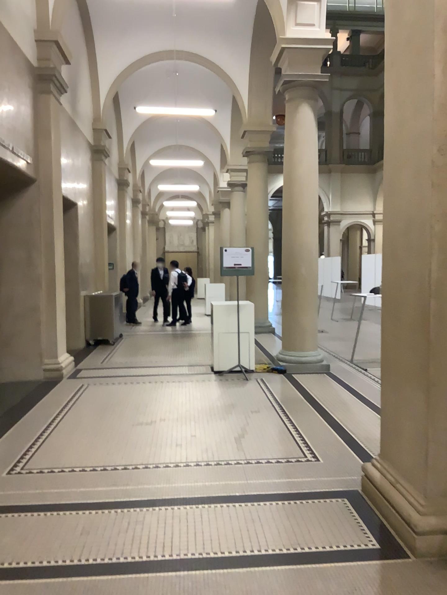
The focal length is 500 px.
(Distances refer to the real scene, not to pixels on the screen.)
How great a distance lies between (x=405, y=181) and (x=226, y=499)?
229 centimetres

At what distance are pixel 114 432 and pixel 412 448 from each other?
2.67 m

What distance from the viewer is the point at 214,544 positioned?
9.04 ft

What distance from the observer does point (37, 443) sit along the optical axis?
422cm

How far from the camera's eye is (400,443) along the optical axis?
9.41 feet

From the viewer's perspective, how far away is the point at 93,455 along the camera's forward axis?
400 centimetres

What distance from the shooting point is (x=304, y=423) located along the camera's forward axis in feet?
15.2

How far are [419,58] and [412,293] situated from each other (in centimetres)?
127

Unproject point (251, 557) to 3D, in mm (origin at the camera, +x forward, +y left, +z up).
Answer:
(2623, -153, -1411)

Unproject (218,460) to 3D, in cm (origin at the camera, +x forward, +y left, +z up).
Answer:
(392, 3, -134)

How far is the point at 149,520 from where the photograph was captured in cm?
301

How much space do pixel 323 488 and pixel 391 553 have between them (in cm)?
81

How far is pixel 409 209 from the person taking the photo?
111 inches

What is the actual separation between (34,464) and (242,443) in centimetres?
166

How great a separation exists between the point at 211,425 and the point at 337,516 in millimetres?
1762

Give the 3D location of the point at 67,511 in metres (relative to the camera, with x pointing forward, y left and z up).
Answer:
(3.14, 0.98, -1.40)

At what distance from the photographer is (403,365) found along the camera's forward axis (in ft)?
9.42

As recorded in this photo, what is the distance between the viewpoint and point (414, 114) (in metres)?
2.72
